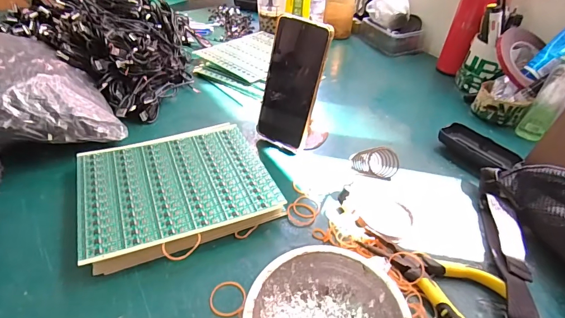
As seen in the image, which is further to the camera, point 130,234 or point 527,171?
point 527,171

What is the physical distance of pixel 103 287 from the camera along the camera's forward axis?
32.6 centimetres

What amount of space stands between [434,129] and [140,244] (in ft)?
1.49

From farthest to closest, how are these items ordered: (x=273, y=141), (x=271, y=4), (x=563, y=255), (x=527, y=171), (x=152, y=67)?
(x=271, y=4) → (x=152, y=67) → (x=273, y=141) → (x=527, y=171) → (x=563, y=255)

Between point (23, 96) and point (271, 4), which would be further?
point (271, 4)

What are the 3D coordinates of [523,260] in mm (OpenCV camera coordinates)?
(250, 106, 366)

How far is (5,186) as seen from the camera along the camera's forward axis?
40.4 cm

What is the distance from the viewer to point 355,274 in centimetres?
31.8

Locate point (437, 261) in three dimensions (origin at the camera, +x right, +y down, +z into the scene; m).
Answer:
(0.154, 0.103, 0.351)

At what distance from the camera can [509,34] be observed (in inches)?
23.20

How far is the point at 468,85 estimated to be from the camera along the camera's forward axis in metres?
0.66

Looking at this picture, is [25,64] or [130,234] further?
[25,64]

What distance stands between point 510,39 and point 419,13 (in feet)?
0.87

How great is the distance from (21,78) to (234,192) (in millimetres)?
278

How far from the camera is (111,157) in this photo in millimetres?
423

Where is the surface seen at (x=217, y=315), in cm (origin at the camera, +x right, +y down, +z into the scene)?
(-5.7, 13.8, 31.3)

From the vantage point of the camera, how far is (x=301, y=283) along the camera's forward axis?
0.33 metres

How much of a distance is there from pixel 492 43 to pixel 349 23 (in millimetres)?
310

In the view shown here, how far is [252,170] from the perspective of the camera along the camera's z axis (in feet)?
1.37

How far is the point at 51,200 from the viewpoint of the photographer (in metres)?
0.40

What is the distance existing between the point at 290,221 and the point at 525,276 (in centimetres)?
24.0

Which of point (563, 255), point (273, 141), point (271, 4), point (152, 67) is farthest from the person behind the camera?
point (271, 4)

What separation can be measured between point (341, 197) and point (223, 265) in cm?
16.1
